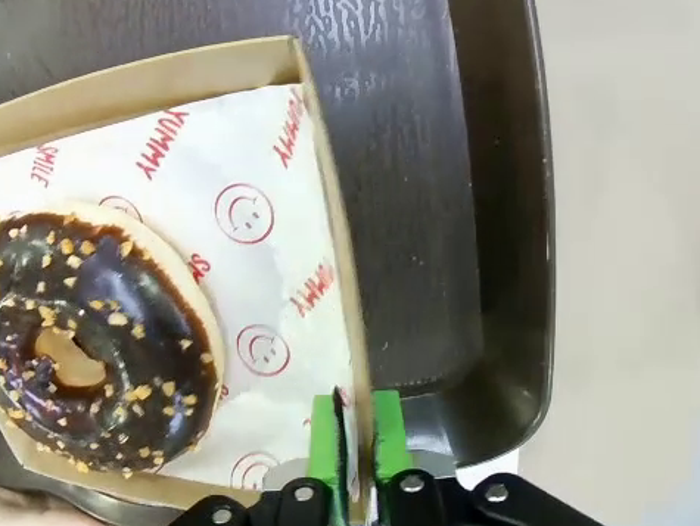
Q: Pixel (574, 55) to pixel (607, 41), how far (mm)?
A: 33
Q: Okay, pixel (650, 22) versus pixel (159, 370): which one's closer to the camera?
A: pixel (159, 370)
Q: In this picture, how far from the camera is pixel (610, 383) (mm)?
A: 462
